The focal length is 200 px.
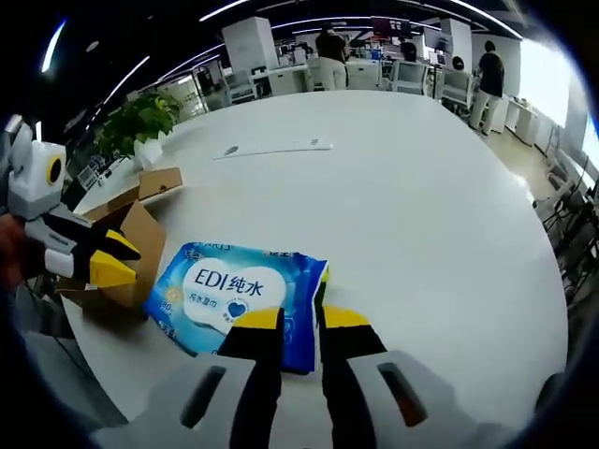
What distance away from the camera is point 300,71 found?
2.442m

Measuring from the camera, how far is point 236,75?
2411 mm

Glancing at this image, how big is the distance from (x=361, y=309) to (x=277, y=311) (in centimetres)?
10.8

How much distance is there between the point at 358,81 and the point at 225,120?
2.290 metres

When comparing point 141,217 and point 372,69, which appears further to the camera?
point 372,69

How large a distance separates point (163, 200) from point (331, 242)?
387 mm

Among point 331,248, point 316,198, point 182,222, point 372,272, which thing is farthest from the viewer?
point 182,222

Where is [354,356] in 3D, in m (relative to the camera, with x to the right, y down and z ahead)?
(0.021, 0.054, 0.063)

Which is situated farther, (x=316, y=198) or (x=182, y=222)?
(x=182, y=222)

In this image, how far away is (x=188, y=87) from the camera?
13.792ft

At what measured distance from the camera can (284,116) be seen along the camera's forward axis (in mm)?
566

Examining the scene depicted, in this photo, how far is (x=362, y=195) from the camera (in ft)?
0.888

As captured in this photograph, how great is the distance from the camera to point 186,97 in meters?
4.379

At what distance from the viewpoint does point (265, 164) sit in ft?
1.228

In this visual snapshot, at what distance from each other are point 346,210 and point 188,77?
6.658 meters

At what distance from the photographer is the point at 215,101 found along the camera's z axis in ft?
13.507

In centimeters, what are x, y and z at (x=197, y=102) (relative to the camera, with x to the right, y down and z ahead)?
(-283.1, -328.8, 419.7)
